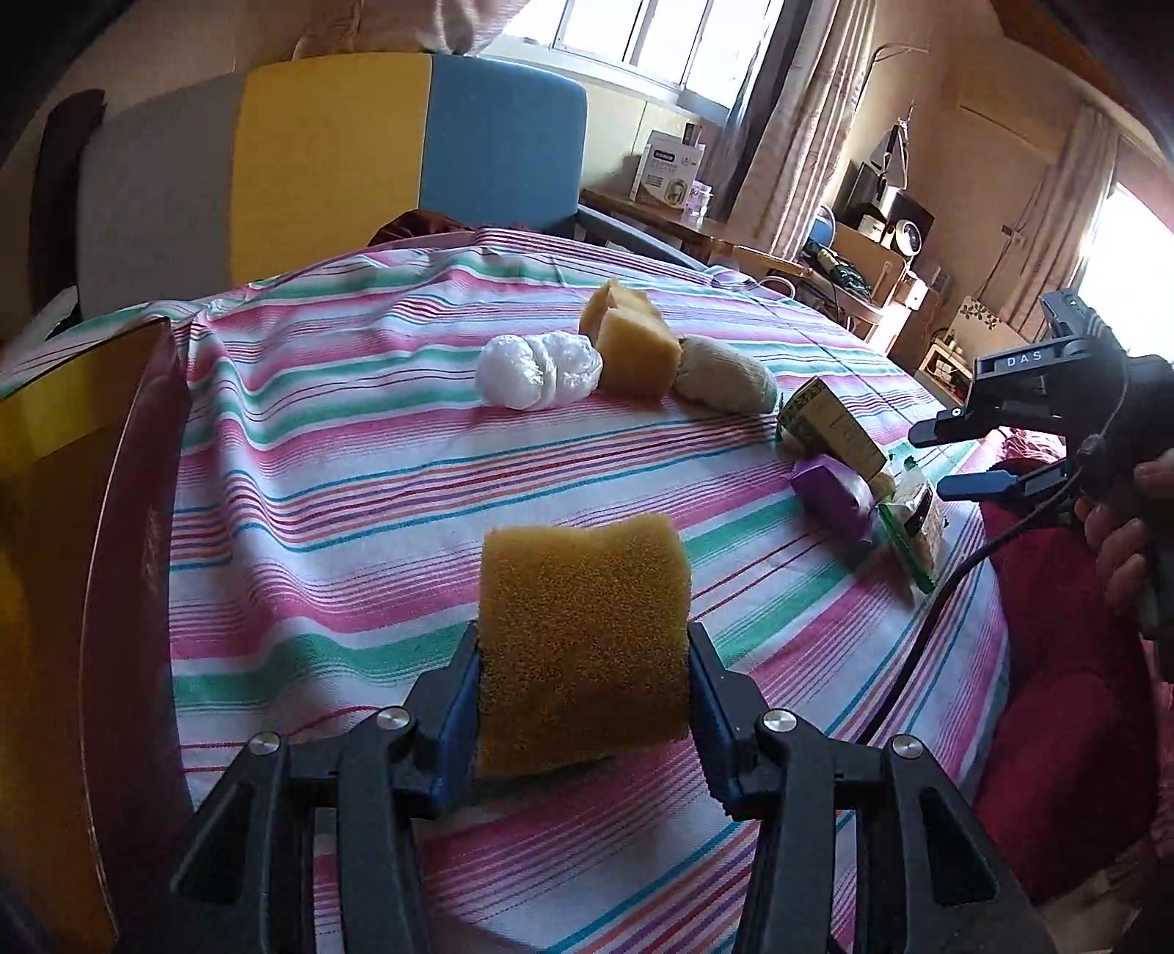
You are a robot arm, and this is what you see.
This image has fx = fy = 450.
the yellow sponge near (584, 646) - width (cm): 5.1
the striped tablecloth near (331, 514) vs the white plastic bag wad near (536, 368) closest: striped tablecloth
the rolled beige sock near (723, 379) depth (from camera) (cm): 27.6
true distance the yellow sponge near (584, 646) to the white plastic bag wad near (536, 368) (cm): 15.3
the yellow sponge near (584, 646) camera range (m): 0.105
